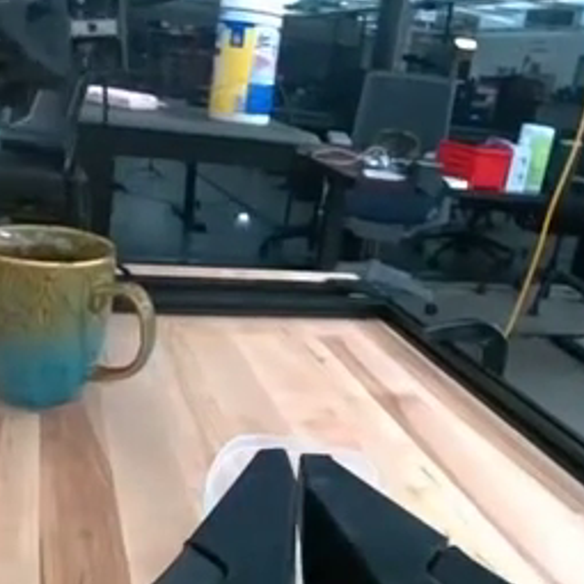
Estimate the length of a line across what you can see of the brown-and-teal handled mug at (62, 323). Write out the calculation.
Real span ≈ 13.1 cm
Edge pixels: (43, 224), (77, 393)
Apparent span = √((77 - 43)² + (393 - 224)²) = 172 px
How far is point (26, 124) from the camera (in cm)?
64.6
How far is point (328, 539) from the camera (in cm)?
8.1
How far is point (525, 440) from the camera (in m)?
0.569
